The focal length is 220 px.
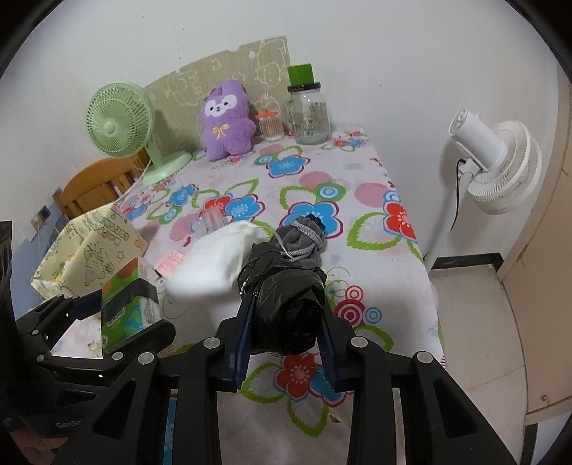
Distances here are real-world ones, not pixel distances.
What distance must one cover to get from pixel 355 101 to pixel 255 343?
23.98 inches

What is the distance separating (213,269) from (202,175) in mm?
357

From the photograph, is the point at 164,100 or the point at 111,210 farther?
the point at 164,100

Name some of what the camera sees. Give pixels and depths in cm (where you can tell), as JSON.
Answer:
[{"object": "grey drawstring pouch", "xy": [304, 236], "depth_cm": 21.3}, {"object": "white standing fan", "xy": [501, 161]}, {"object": "crumpled black plastic bag", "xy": [286, 300], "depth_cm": 9.5}]

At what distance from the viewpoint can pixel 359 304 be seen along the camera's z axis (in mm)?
186

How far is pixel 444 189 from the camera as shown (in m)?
0.610

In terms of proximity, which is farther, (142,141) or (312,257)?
(142,141)

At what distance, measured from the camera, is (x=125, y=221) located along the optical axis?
0.265m

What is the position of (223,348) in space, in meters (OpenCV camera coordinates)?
(-0.023, 0.039, 0.073)

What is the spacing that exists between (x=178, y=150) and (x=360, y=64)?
0.618 meters

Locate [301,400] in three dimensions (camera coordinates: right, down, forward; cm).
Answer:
(1.4, 12.0, 13.8)

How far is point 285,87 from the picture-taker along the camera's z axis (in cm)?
47.7

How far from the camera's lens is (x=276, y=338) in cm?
9.7

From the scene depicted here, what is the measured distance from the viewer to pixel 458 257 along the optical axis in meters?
0.855

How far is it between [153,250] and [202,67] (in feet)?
1.710

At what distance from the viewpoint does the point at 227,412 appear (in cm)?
13.7

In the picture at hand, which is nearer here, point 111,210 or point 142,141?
point 111,210

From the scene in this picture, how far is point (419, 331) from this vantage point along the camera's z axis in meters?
0.153
